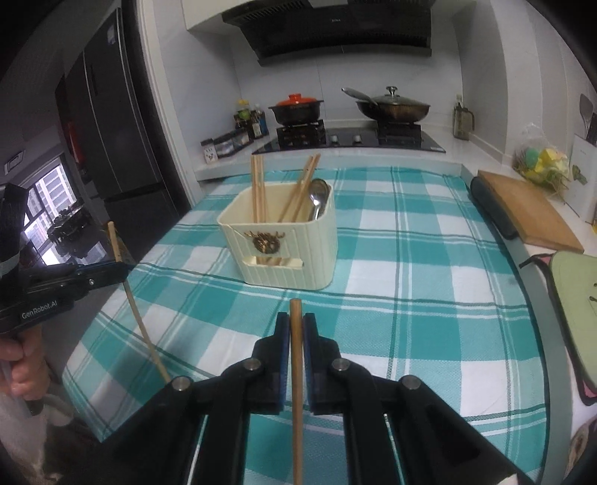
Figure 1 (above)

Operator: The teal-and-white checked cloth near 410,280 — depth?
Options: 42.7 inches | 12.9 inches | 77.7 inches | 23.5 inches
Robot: 12.9 inches
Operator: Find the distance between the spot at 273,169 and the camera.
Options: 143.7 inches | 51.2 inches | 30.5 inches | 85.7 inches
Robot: 30.5 inches
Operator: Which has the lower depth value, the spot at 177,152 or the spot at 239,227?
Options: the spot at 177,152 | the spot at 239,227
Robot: the spot at 239,227
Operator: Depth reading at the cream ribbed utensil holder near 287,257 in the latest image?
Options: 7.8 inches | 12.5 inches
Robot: 12.5 inches
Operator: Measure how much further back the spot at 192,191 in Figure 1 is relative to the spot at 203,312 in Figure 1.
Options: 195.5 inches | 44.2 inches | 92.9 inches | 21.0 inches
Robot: 21.0 inches
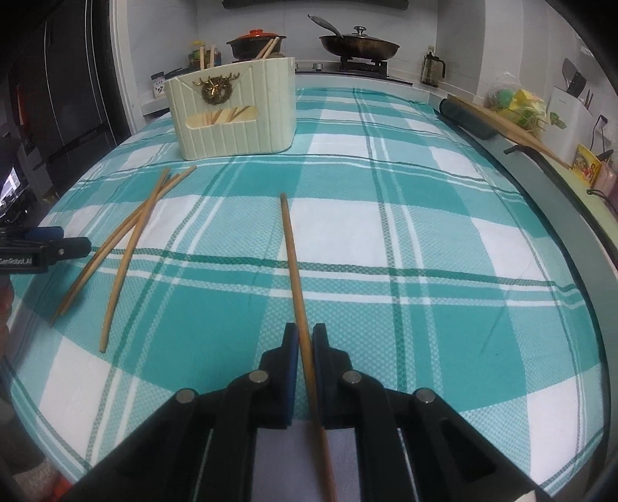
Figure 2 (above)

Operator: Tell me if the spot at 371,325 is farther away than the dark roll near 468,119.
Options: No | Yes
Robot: No
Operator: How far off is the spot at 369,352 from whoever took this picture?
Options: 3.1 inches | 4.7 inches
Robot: 4.7 inches
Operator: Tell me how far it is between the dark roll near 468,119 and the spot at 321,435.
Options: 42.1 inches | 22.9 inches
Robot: 22.9 inches
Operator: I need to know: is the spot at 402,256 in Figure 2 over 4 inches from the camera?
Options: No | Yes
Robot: Yes
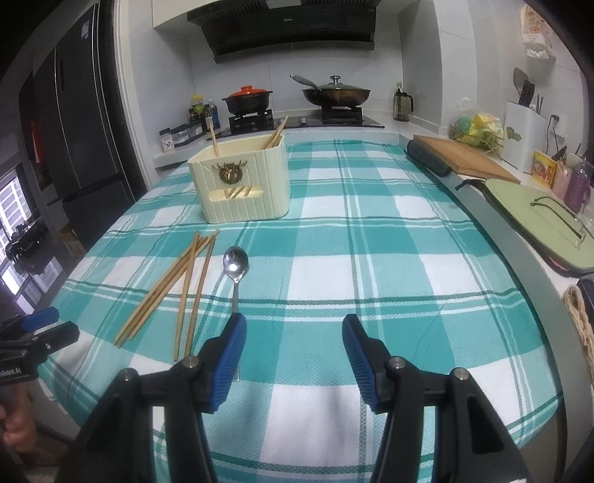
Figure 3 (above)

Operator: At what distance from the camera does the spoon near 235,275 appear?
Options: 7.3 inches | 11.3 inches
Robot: 11.3 inches
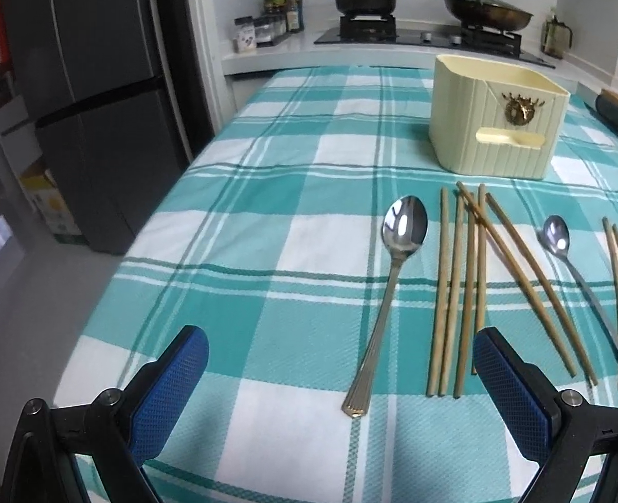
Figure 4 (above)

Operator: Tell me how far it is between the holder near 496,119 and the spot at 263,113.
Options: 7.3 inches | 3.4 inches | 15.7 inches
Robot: 15.7 inches
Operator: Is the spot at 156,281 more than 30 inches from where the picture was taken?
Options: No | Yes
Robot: No
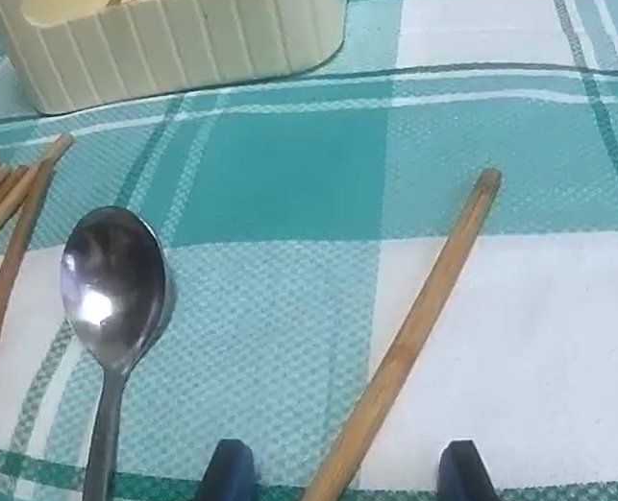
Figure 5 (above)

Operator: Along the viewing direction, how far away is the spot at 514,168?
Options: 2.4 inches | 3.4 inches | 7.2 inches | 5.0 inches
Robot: 7.2 inches
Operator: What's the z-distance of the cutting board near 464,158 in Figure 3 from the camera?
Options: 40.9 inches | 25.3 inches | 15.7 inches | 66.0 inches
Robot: 15.7 inches
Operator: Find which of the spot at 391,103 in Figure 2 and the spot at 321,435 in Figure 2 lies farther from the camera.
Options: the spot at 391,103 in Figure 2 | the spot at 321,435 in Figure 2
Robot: the spot at 391,103 in Figure 2
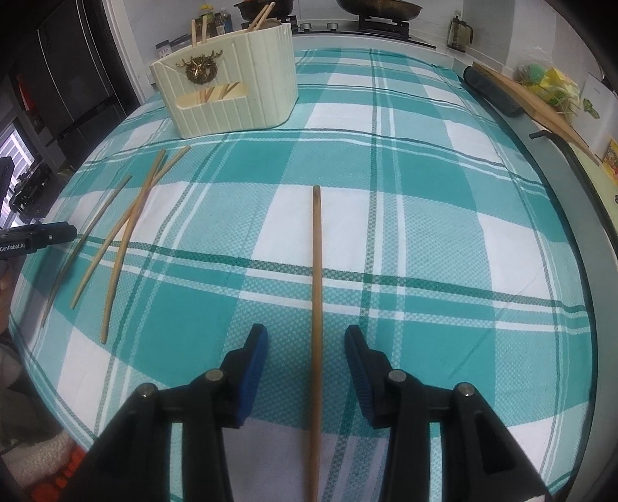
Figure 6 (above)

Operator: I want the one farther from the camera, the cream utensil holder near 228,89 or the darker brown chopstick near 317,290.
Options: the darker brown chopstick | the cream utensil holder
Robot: the cream utensil holder
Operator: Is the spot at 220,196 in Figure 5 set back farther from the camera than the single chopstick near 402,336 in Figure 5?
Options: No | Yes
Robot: Yes
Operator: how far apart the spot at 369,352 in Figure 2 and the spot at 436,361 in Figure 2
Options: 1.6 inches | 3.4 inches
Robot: 1.6 inches
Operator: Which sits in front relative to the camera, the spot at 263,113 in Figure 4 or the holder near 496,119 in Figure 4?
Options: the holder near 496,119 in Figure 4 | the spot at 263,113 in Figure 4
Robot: the holder near 496,119 in Figure 4
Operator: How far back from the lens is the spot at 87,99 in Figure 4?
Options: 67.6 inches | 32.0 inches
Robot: 32.0 inches
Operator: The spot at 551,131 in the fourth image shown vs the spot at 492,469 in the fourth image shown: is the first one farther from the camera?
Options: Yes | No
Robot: Yes
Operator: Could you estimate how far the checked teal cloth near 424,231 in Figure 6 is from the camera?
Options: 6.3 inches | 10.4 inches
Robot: 6.3 inches
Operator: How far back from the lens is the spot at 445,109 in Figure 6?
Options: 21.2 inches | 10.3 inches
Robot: 10.3 inches
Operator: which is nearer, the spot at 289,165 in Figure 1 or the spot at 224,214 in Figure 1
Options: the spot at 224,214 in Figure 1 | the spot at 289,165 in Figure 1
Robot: the spot at 224,214 in Figure 1
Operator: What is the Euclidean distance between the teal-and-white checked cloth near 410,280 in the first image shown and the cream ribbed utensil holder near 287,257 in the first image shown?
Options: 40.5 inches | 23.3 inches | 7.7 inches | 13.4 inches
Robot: 7.7 inches
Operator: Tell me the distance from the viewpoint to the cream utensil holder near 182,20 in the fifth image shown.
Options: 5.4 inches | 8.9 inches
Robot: 8.9 inches
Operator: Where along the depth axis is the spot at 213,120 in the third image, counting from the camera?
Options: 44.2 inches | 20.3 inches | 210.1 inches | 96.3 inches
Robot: 44.2 inches
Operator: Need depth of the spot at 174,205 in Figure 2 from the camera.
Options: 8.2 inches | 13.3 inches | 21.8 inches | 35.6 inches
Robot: 8.2 inches
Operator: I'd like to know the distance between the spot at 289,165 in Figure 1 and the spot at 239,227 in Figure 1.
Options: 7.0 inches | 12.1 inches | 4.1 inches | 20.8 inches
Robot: 20.8 inches
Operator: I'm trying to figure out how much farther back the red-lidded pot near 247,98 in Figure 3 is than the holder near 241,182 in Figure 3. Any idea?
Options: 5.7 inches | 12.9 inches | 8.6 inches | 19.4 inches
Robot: 19.4 inches
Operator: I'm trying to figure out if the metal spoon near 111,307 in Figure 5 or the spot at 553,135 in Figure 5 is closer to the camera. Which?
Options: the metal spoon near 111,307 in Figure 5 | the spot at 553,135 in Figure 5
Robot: the metal spoon near 111,307 in Figure 5
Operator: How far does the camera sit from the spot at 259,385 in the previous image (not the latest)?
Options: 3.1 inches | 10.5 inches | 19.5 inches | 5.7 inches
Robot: 5.7 inches
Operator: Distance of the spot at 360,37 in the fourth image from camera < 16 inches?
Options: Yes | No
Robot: No
